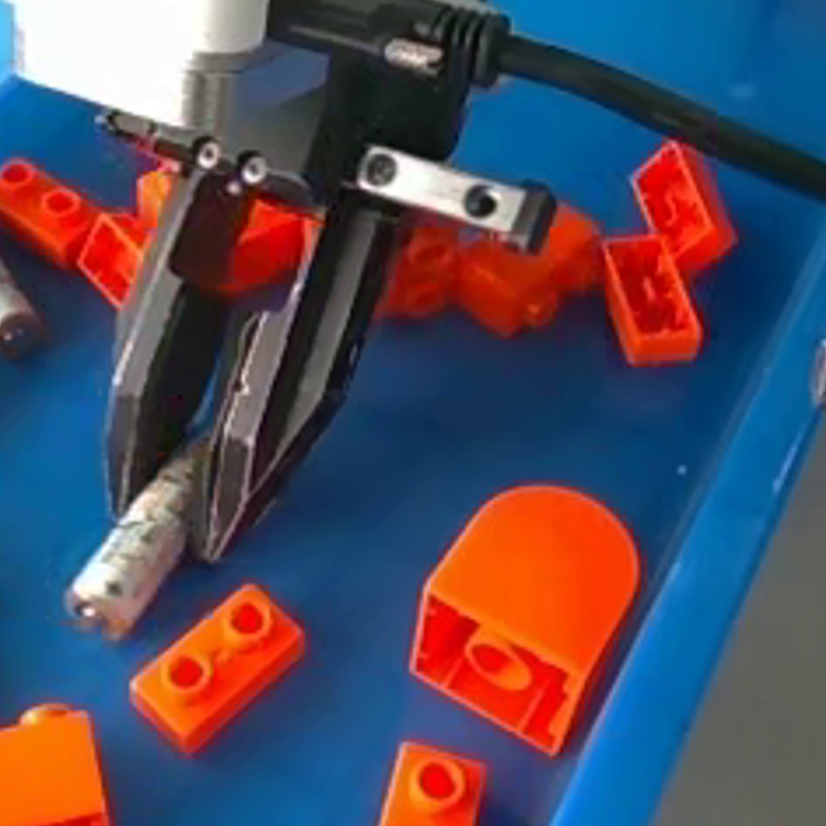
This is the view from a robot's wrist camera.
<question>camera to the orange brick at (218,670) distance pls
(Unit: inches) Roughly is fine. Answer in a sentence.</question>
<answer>The distance from the camera to the orange brick at (218,670) is 9 in.</answer>
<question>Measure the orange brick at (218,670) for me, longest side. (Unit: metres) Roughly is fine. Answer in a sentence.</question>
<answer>In the real world, the longest dimension of the orange brick at (218,670) is about 0.03 m.</answer>
